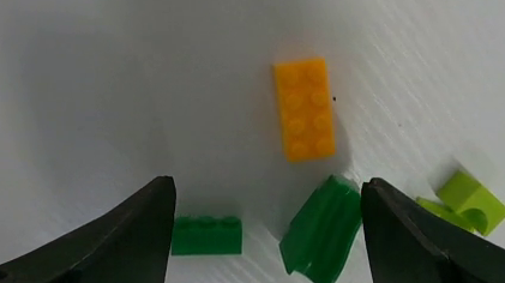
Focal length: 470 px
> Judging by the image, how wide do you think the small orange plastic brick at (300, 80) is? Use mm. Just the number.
17
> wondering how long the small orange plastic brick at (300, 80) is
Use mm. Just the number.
32
